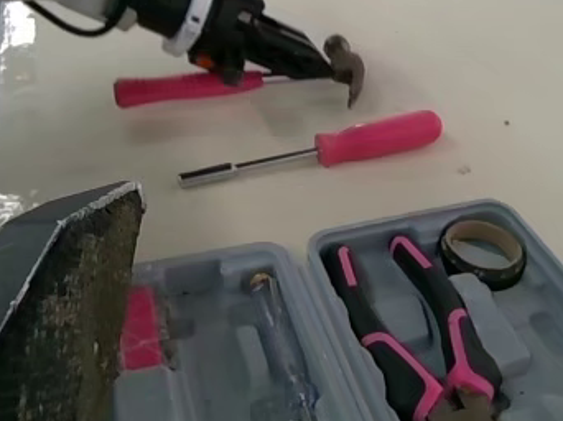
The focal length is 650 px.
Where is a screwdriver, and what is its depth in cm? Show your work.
Pixel: (407, 130)
Endpoints: (180, 184), (440, 124)
Span in pixels = sqrt((440 - 180)**2 + (184 - 124)**2) = 267 px
Real span ~ 16.7 cm
Distance = focal length * real span / span in pixels = 650 * 16.7 / 267 = 40.7 cm
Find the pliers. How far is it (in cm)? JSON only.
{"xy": [455, 408], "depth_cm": 25.5}
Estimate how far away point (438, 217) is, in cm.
33.8
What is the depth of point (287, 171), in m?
0.398
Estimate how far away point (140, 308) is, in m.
0.286
